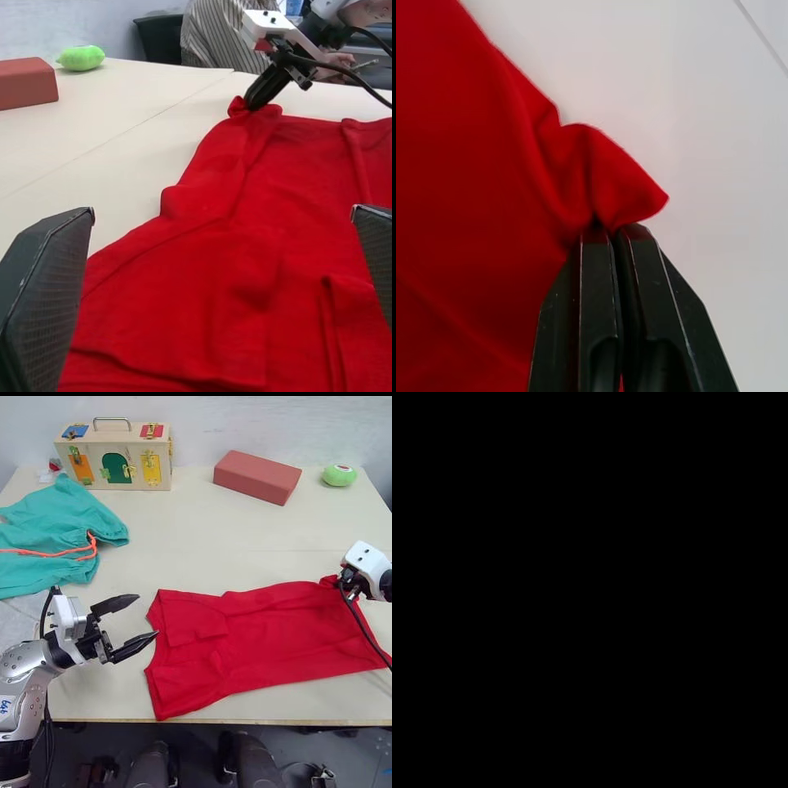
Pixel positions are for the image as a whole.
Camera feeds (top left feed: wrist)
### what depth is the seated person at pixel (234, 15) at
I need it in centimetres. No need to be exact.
96 cm

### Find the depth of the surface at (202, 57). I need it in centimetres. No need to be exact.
102 cm

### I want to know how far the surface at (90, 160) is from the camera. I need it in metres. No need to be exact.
0.42 m

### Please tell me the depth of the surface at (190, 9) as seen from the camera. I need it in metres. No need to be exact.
1.02 m

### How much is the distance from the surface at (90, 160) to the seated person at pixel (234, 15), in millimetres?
727 mm

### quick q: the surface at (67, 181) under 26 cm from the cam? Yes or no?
no

